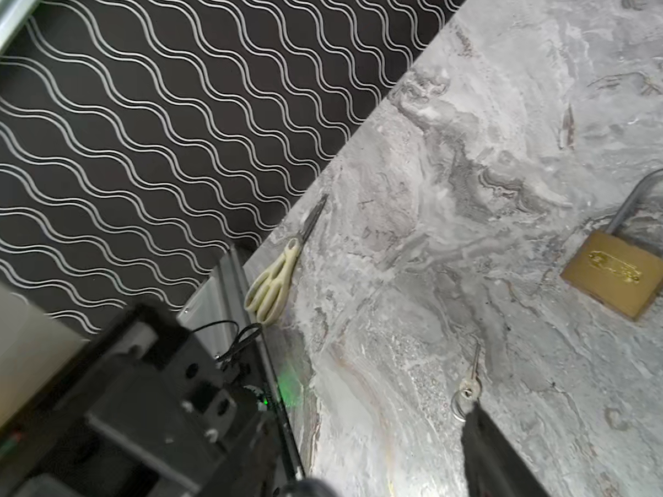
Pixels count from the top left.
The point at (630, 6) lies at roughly 13.2 in from the camera.
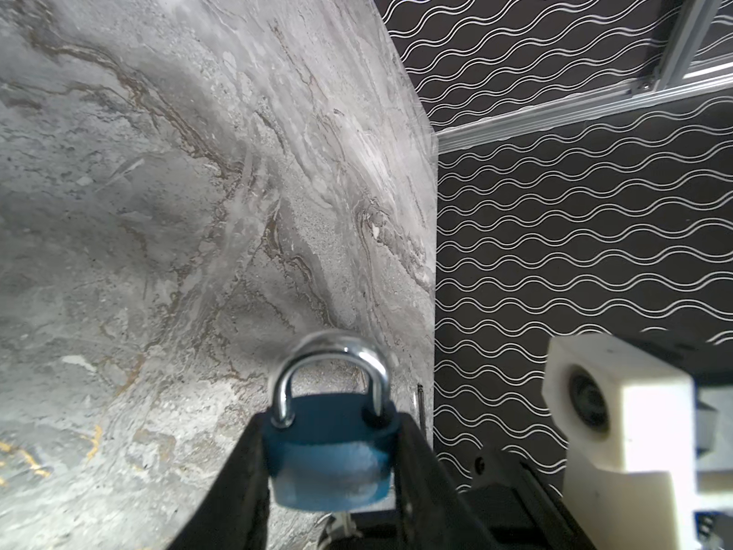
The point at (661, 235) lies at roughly 22.1 in from the camera.
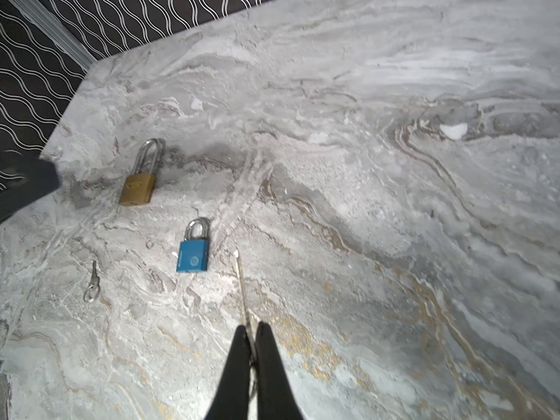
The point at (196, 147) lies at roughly 13.8 in from the camera.
